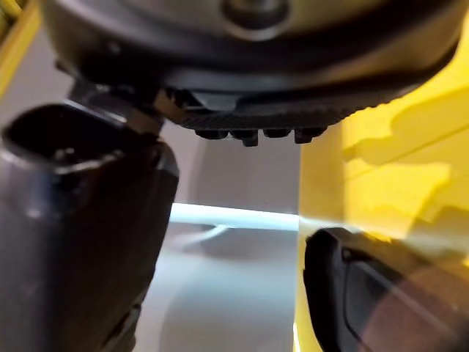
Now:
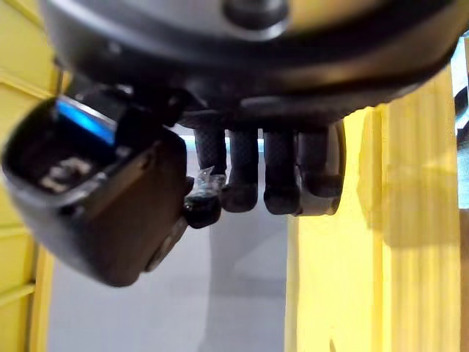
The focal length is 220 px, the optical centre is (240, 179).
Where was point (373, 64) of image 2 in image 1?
on the gripper
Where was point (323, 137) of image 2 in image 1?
moved
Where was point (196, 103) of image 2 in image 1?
on the gripper
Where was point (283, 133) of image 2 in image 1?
moved
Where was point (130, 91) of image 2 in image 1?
on the gripper
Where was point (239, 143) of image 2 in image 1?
moved
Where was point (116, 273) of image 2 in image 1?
on the gripper
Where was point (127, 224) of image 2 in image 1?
on the gripper
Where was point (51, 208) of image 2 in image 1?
on the gripper
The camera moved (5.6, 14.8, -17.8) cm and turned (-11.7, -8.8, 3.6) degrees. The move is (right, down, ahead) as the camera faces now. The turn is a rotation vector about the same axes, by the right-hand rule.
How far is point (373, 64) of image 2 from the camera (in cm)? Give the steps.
Same point in image 1: it moves with the camera, so can't triangulate
Depth by eye: about 4.6 cm
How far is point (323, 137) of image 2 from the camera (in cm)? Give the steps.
Same point in image 1: it moved, so can't triangulate
Depth by eye: about 11.9 cm
